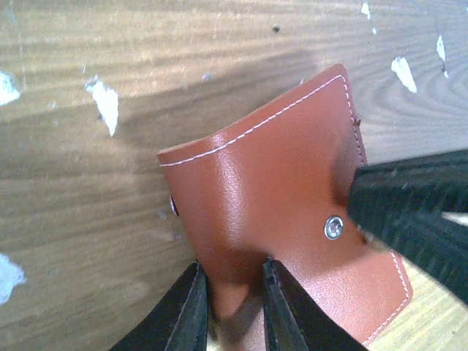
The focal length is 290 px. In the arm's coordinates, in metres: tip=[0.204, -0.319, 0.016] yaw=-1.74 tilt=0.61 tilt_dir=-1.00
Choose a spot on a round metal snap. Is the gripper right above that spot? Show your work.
Round metal snap: pixel (334, 227)
Where the gripper would land: (235, 281)
Offset right in the image ≈ 0.035 m
Offset up in the image ≈ 0.016 m
Image right, in the arm's axes = (cos(yaw), sin(yaw)) = (cos(-1.74), sin(-1.74)) = (-0.168, -0.986)
Image up, in the arm's axes = (-sin(yaw), cos(yaw)) = (0.986, -0.168)
Move = offset right × image right + offset up × image up = 0.035 × (-0.168, -0.986) + 0.016 × (0.986, -0.168) = (0.010, -0.037) m
Goal = tip + move = (0.204, -0.319) + (0.010, -0.037) = (0.214, -0.356) m
Length of the move = √(0.010² + (-0.037)²) = 0.038 m
Lined up (within 0.02 m)? 0.038 ≥ 0.02, so no
